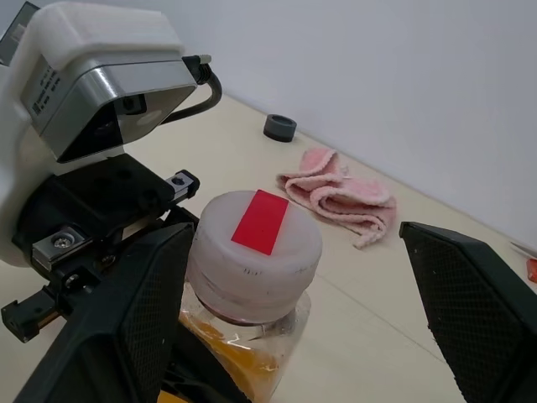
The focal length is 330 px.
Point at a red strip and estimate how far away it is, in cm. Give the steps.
Location: (257, 244)
Edges: (243, 214), (279, 228)
Size in pixels = √((279 - 243)² + (228 - 214)²) = 39 px
Physical size ≈ 1.2 cm
Depth = focal length × physical size / size in pixels = 330 × 1.2 / 39 = 10.2 cm
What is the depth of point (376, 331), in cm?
31.2
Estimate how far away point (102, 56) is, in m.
0.083
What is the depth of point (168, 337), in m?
0.078
